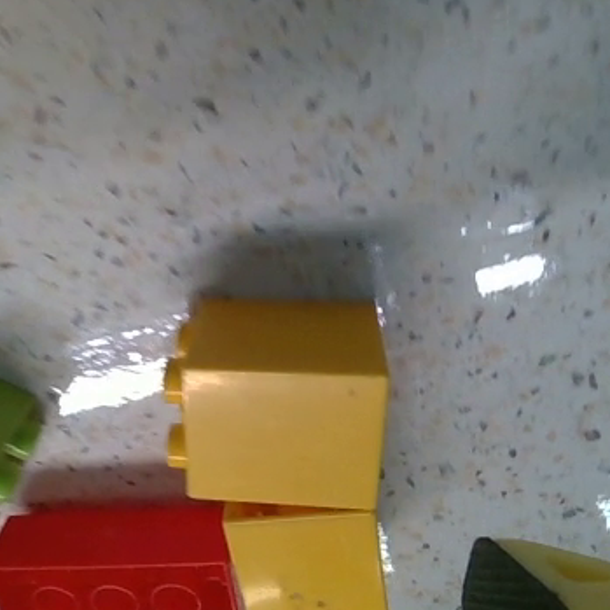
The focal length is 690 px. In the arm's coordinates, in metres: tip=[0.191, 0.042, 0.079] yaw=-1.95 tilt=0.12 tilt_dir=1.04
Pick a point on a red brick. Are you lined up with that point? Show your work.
Red brick: pixel (112, 581)
Going straight down, the gripper lands at: (247, 409)
Gap right in the image: about -0.034 m
Gap up in the image: about -0.059 m
Image right, in the arm's axes = (cos(yaw), sin(yaw)) = (cos(-1.95), sin(-1.95)) = (-0.370, -0.929)
Image up, in the arm's axes = (-sin(yaw), cos(yaw)) = (0.929, -0.370)
Move = gap right * image right + gap up * image up = -0.034 * (-0.370, -0.929) + (-0.059) * (0.929, -0.370) = (-0.042, 0.053) m
Goal = tip + move = (0.191, 0.042) + (-0.042, 0.053) = (0.149, 0.095) m
Length of the move = sqrt((-0.042)^2 + 0.053^2) = 0.068 m
Lined up (within 0.02 m)? 0.068 >= 0.02, so no
